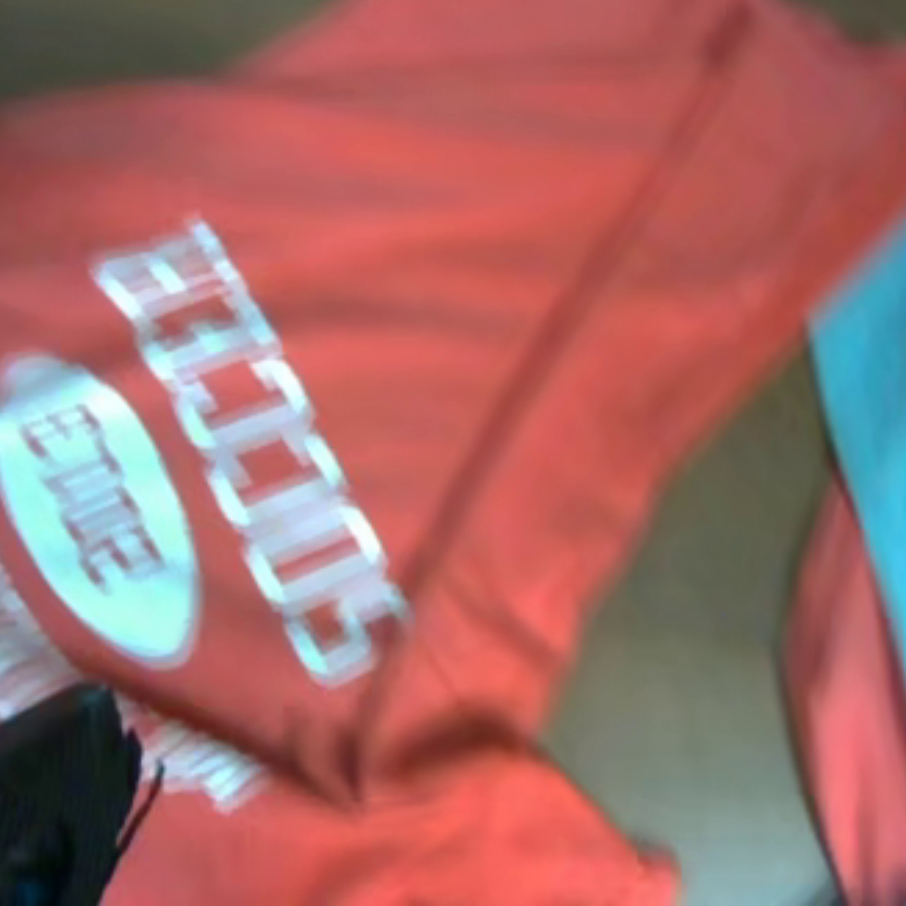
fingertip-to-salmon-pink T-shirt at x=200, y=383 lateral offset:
14.8 centimeters left
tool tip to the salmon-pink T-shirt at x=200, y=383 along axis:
28.3 centimeters
